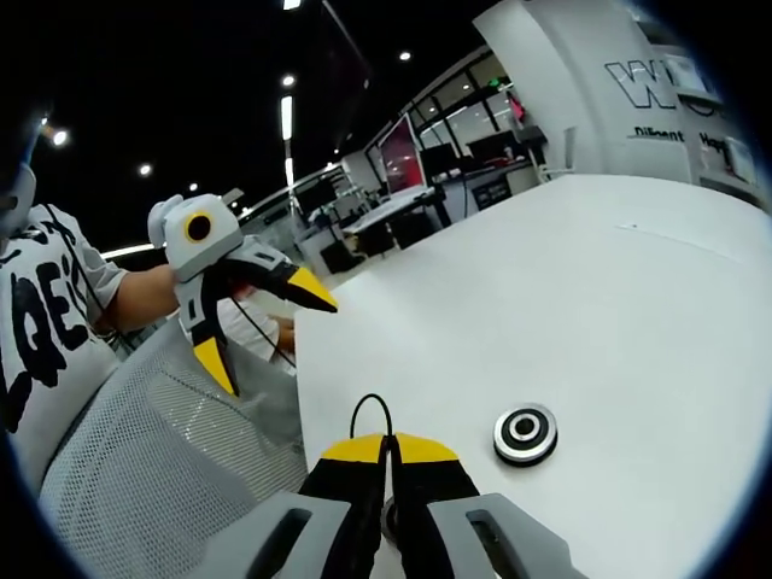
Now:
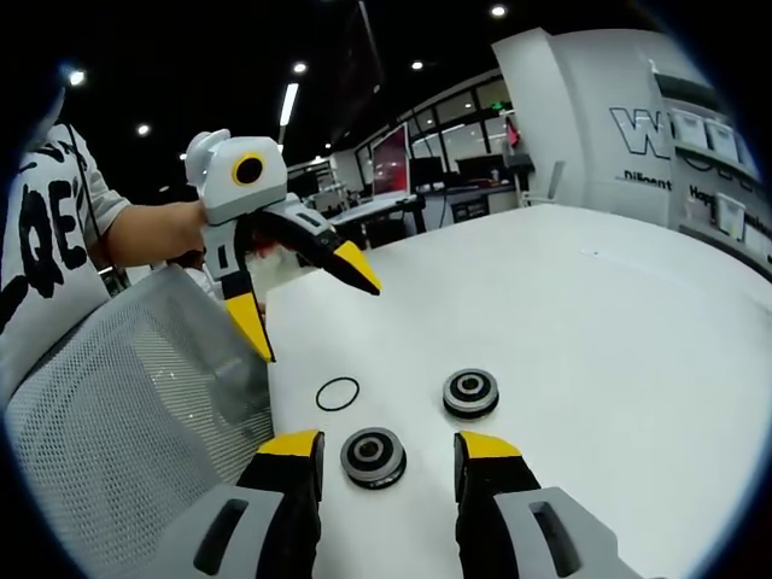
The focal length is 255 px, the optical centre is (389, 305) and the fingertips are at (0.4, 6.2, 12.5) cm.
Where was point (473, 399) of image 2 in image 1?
[529, 447]
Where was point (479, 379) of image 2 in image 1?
[535, 418]
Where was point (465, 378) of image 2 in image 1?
[518, 418]
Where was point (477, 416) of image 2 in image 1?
[533, 464]
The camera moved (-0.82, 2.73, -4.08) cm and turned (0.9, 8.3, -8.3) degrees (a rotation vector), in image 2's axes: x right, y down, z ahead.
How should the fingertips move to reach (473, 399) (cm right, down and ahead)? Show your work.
Match in image 1: (529, 447)
Lens distortion: too large to triangulate
Estimated depth ≈ 16.6 cm
Right of the camera ≈ 6.0 cm
Down from the camera ≈ 6.7 cm
From the fingertips = (right, down, depth) - fingertips = (6.0, 6.7, 16.6) - (0.4, 6.2, 12.5) = (5.6, 0.5, 4.1) cm
Between the fingers? no
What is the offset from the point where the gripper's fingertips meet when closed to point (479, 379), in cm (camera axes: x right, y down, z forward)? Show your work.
Match in image 1: (535, 418)
Lens distortion: too large to triangulate
Estimated depth ≈ 17.7 cm
Right of the camera ≈ 6.7 cm
Down from the camera ≈ 5.5 cm
From the fingertips = (right, down, depth) - fingertips = (6.7, 5.5, 17.7) - (0.4, 6.2, 12.5) = (6.3, -0.7, 5.2) cm
Between the fingers? no
